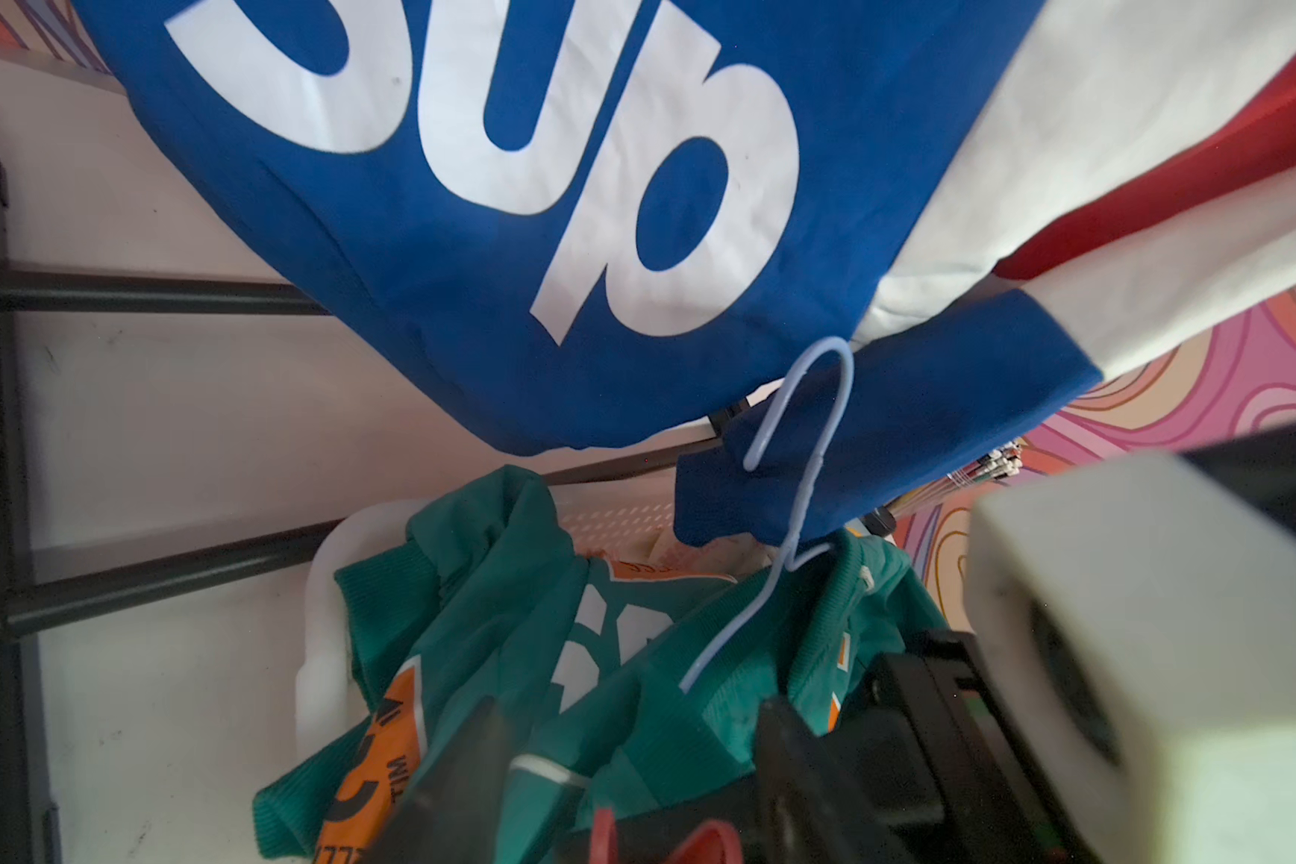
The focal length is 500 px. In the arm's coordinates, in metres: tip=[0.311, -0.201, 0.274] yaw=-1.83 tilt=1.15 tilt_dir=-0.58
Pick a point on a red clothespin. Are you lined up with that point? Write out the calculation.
Red clothespin: at (697, 856)
Spot straight below the gripper: (420, 759)
Gap right in the picture ≈ 0.024 m
Gap up in the picture ≈ -0.021 m
Picture right, in the arm's axes = (cos(yaw), sin(yaw)) = (cos(-1.83), sin(-1.83)) = (-0.256, -0.967)
Picture up, in the arm's axes = (-sin(yaw), cos(yaw)) = (0.967, -0.256)
Move = gap right · picture right + gap up · picture up = 0.024 · (-0.256, -0.967) + (-0.021) · (0.967, -0.256) = (-0.026, -0.018) m
Goal = tip + move = (0.311, -0.201) + (-0.026, -0.018) = (0.285, -0.219) m
Length of the move = √((-0.026)² + (-0.018)²) = 0.032 m
Lined up (within 0.02 m)? 0.032 ≥ 0.02, so no
